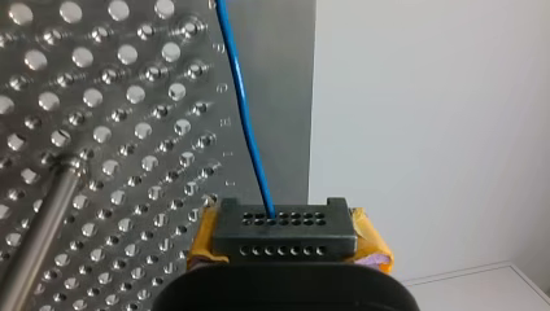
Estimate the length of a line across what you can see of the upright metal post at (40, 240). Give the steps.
Actual span ≈ 1.0 cm
Endpoints: (26, 234), (50, 245)
Span in the image = √((50 - 26)² + (245 - 234)²) = 26 px
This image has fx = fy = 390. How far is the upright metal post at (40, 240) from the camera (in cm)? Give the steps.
Distance = focal length · actual span / span in the image = 390 · 1.0 / 26 = 15.0 cm
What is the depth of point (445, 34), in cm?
91.1
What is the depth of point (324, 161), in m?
1.002
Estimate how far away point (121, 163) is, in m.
0.212
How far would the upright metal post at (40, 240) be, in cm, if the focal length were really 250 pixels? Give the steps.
Distance = focal length · actual span / span in the image = 250 · 1.0 / 26 = 9.6 cm
